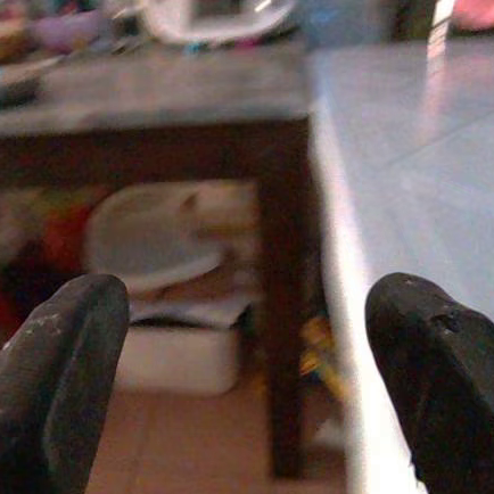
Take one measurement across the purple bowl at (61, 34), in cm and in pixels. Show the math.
Real size ≈ 13.2 cm
Edge pixels: (35, 38), (99, 29)
Size in the image = √((99 − 35)² + (38 − 29)²) = 65 px
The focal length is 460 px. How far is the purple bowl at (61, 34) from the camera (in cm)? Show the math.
Distance = focal length × real size / size in the image = 460 × 13.2 / 65 = 93.4 cm
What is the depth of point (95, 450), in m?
0.082
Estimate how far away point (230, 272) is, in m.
0.989
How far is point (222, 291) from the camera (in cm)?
94.5
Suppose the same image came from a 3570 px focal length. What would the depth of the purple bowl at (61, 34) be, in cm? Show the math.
Distance = focal length × real size / size in the image = 3570 × 13.2 / 65 = 725.0 cm
